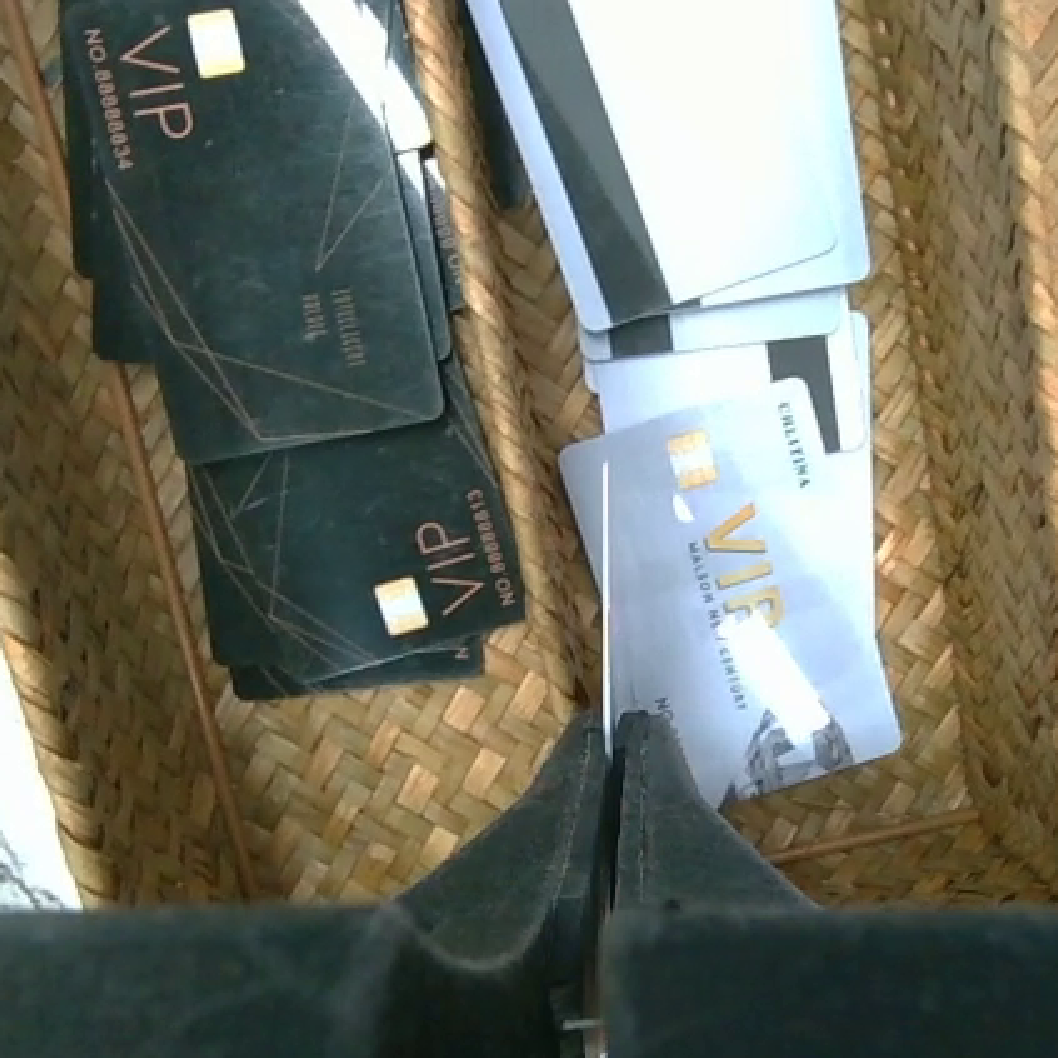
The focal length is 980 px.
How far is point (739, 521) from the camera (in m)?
0.205
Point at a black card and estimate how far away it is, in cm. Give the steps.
Position in the image: (356, 551)
Edges: (318, 444), (382, 660)
Apparent span = √((382 − 318)² + (660 − 444)²) = 225 px
True span ≈ 4.6 cm
Depth = focal length × true span ÷ apparent span = 980 × 4.6 ÷ 225 = 20.0 cm
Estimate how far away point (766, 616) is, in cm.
20.9
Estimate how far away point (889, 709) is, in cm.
21.4
